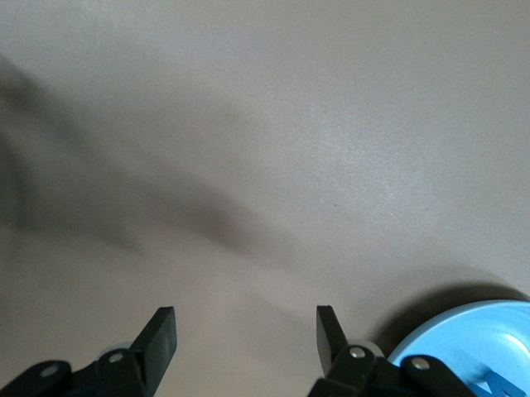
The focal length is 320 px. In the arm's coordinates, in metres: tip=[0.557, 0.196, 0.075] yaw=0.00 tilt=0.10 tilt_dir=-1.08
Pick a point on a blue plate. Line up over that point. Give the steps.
Blue plate: at (481, 339)
Going straight down, the gripper lands at: (246, 257)
Gap right in the picture ~ 0.189 m
Gap up in the picture ~ -0.075 m
Picture right, in the arm's axes = (cos(yaw), sin(yaw)) = (cos(0.00), sin(0.00)) = (1.000, 0.000)
Picture up, in the arm's axes = (-sin(yaw), cos(yaw)) = (0.000, 1.000)
Move = gap right * picture right + gap up * picture up = 0.189 * (1.000, 0.000) + (-0.075) * (0.000, 1.000) = (0.189, -0.075) m
Target = tip + move = (0.557, 0.196) + (0.189, -0.075) = (0.746, 0.121) m
Distance to move = sqrt(0.189**2 + (-0.075)**2) = 0.203 m
Already lined up (within 0.02 m)? 0.203 >= 0.02, so no
